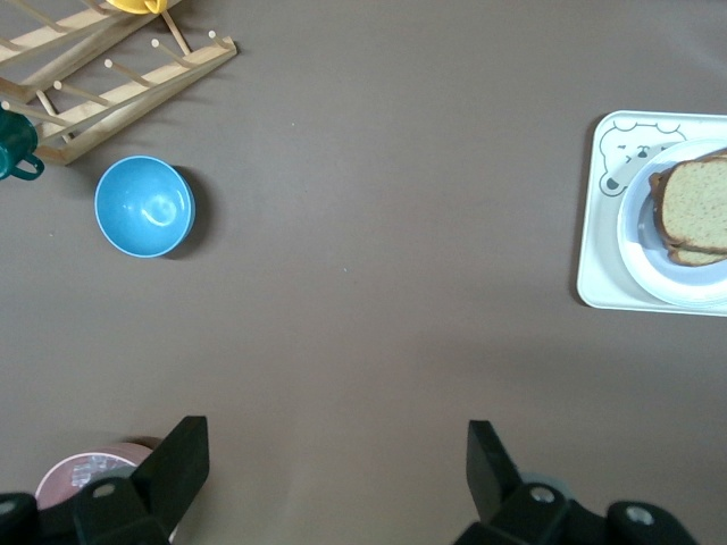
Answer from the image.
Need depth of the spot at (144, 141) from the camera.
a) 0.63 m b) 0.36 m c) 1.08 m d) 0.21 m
a
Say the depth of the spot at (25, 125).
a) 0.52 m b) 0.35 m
a
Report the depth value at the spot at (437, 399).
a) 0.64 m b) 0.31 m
a
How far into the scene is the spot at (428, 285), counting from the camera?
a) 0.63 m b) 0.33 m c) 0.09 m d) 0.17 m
a
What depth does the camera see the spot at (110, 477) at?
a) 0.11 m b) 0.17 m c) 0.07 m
a
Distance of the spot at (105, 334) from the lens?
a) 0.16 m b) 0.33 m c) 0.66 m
c
